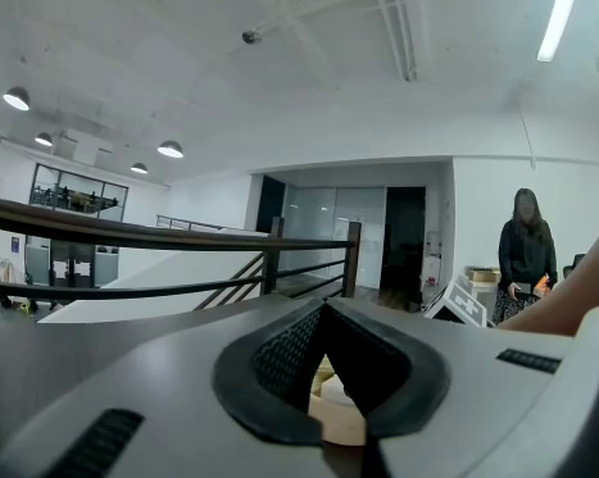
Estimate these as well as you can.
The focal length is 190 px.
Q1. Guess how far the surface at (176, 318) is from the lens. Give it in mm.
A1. 634 mm.

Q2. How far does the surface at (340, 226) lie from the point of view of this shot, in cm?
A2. 474.8 cm.

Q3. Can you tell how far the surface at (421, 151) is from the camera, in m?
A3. 1.981 m.

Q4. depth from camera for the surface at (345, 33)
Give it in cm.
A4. 158.0 cm.

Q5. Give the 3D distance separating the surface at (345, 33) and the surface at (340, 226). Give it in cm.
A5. 394.3 cm.

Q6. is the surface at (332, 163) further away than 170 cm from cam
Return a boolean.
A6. True

